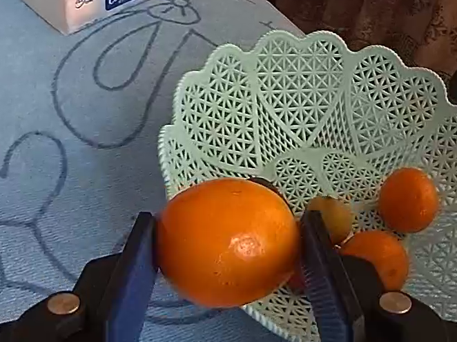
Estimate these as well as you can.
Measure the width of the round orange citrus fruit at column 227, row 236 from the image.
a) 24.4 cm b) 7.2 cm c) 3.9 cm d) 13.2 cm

c)

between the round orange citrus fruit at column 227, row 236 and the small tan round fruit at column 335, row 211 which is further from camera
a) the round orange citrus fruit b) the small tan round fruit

b)

